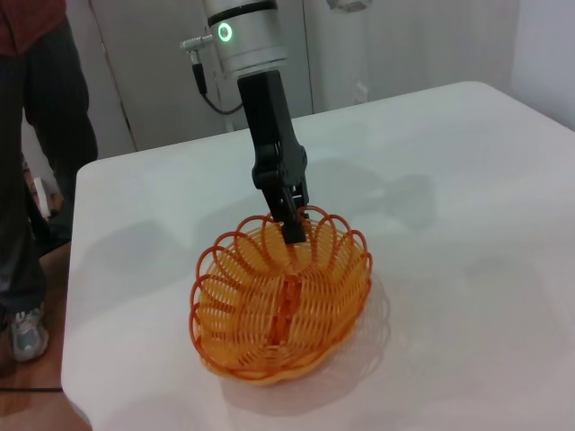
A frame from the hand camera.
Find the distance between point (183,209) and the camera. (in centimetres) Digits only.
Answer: 61.8
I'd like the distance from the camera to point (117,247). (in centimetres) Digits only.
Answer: 56.8
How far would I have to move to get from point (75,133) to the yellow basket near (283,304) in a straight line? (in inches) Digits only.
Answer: 50.3
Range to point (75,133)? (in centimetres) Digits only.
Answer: 154.0
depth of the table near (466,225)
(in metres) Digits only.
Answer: 0.552
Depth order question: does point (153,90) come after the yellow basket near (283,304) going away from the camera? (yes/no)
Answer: yes
